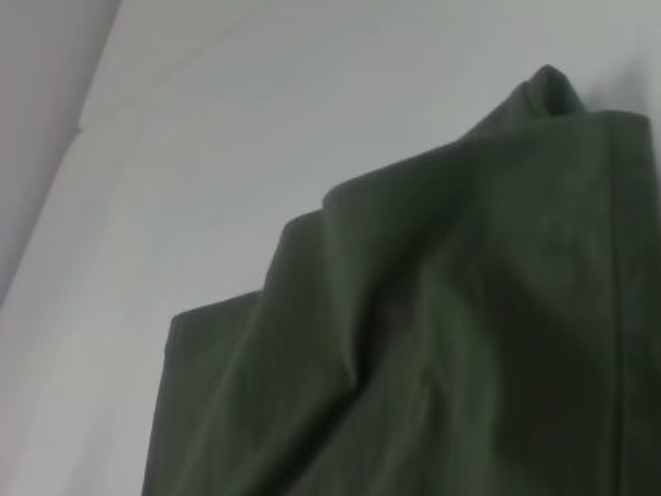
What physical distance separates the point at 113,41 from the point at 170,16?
0.157 metres

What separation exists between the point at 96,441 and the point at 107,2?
1.994 feet

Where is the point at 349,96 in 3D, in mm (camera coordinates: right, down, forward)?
(9, -75, 477)

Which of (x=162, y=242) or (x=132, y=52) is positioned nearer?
(x=162, y=242)

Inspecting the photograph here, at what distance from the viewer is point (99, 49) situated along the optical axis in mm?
1017

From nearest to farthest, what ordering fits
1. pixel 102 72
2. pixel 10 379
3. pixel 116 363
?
pixel 116 363, pixel 10 379, pixel 102 72

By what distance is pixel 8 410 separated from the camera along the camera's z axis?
0.730 meters

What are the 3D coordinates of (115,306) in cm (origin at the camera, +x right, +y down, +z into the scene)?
(-14.1, 3.9, 63.1)

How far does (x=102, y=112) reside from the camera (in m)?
0.874

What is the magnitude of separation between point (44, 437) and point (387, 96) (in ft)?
1.144

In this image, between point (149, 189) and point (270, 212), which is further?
point (149, 189)

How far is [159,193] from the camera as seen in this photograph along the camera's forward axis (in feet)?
2.142

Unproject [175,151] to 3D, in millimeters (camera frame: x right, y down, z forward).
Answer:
(-107, -66, 662)

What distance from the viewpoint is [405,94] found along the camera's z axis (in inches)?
16.97

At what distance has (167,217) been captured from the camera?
2.039 ft

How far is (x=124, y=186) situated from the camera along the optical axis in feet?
2.385

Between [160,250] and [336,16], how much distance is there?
18.5cm

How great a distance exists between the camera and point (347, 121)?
18.37 inches

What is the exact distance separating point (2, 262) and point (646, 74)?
0.748 metres

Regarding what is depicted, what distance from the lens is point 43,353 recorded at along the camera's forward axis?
28.22 inches

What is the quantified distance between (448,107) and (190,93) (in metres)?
0.332

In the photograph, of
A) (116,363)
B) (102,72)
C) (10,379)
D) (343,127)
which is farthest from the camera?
(102,72)
